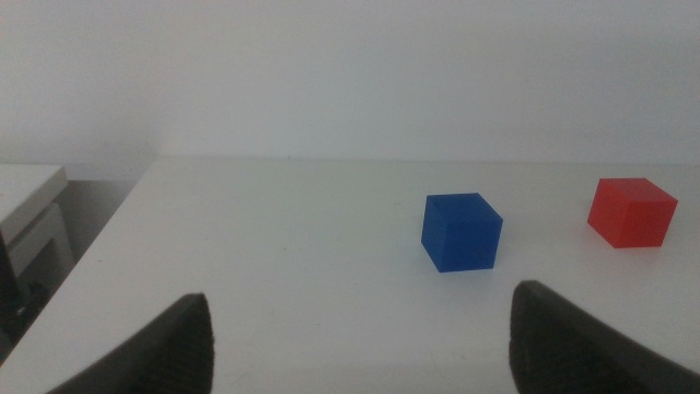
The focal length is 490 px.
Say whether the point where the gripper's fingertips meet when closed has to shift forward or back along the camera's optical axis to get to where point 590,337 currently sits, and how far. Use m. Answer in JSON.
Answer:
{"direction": "back", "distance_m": 0.031}

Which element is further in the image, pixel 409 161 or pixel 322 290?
pixel 409 161

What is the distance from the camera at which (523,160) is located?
68.3cm

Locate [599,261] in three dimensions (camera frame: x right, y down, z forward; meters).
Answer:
(0.239, 0.061, 0.475)

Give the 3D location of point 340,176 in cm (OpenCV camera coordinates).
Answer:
(-1.1, -2.6, 62.9)

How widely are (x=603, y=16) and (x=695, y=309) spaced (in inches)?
14.11

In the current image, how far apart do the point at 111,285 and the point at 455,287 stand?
0.958 feet

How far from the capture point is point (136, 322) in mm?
379

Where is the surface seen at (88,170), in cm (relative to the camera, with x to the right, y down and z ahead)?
(-35.2, -3.6, 67.0)

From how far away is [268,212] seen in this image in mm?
538

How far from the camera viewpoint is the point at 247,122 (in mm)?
644

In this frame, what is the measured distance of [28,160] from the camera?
0.66m

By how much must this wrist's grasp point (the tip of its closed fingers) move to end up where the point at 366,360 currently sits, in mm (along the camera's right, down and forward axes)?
(8, 84, 231)

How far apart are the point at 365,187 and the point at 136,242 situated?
0.26 meters

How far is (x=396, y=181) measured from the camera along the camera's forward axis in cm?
62.0

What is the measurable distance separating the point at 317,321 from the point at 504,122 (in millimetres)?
404

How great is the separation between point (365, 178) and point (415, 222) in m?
0.12

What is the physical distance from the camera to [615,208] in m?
0.49

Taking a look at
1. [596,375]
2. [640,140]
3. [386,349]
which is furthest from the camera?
[640,140]

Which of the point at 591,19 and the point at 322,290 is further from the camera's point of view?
the point at 591,19

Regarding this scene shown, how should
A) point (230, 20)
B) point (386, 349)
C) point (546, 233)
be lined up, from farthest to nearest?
point (230, 20), point (546, 233), point (386, 349)

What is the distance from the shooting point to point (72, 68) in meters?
0.60

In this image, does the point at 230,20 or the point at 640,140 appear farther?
the point at 640,140

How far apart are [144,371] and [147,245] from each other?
421 millimetres

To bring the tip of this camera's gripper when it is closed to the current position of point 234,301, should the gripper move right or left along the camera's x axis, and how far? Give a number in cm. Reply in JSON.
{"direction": "left", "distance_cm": 9.7}

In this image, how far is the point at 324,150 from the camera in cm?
66.7

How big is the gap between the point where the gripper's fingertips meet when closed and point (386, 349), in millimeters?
254
